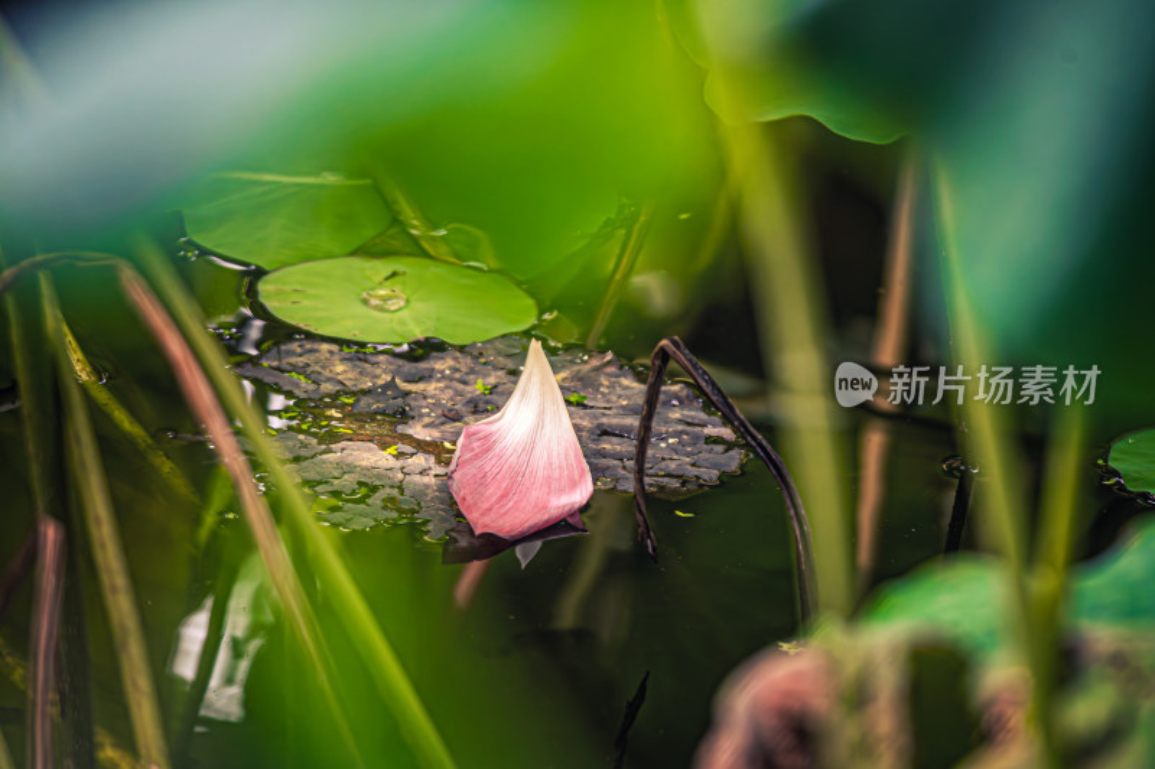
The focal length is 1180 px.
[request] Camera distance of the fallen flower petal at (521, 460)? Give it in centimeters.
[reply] About 61.1 cm.
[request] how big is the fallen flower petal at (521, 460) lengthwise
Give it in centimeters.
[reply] About 10.3 cm.
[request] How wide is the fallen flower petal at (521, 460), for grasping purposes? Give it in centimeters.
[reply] About 7.2 cm.
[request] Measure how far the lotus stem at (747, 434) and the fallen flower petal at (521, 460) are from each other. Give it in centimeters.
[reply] About 13.8 cm.
